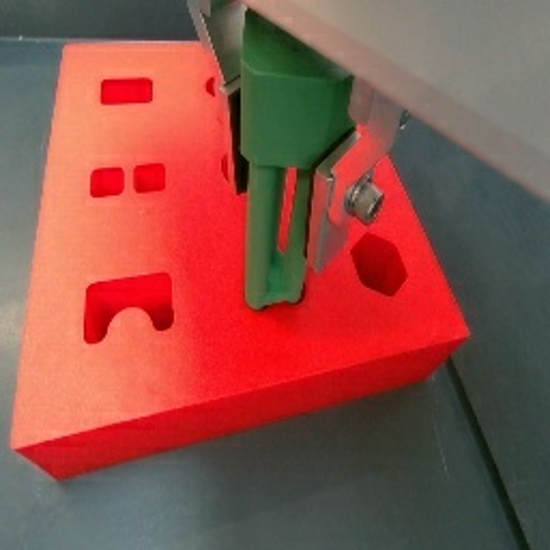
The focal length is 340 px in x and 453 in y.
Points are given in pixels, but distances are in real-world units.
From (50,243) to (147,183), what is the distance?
6.4 centimetres

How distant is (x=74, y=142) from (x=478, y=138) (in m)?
0.223

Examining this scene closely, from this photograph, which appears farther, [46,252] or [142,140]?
[142,140]

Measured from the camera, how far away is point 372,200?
4.20 inches

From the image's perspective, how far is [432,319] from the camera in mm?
190

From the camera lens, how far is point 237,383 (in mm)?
157

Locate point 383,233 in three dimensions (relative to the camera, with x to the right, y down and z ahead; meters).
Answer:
(0.073, -0.020, 0.214)

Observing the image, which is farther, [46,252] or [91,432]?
[46,252]

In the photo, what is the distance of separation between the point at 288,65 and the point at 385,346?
0.123 meters

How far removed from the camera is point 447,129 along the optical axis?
0.218 ft

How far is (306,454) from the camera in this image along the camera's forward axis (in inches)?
7.71

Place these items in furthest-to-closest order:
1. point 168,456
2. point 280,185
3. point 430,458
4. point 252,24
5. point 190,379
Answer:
point 430,458
point 168,456
point 190,379
point 280,185
point 252,24

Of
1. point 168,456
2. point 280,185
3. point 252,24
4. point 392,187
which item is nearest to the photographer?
point 252,24

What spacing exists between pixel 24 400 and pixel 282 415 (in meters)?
0.126

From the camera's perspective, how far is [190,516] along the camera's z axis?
17.4 cm

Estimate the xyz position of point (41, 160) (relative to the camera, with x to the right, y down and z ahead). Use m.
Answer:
(-0.180, -0.068, 0.264)

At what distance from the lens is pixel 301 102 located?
0.330 ft

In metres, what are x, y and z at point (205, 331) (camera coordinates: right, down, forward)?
(-0.031, 0.021, 0.166)

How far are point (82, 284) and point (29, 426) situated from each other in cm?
5.3

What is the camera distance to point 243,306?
6.91 inches

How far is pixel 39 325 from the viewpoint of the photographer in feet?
0.509

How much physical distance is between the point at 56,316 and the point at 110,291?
0.026 metres

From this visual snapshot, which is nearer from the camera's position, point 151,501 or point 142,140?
point 151,501
